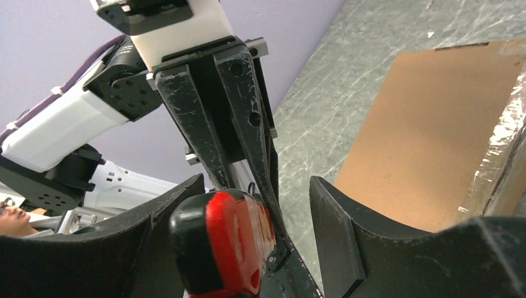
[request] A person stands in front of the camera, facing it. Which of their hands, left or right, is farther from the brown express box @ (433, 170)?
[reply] Right.
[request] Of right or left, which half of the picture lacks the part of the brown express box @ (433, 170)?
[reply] Left.
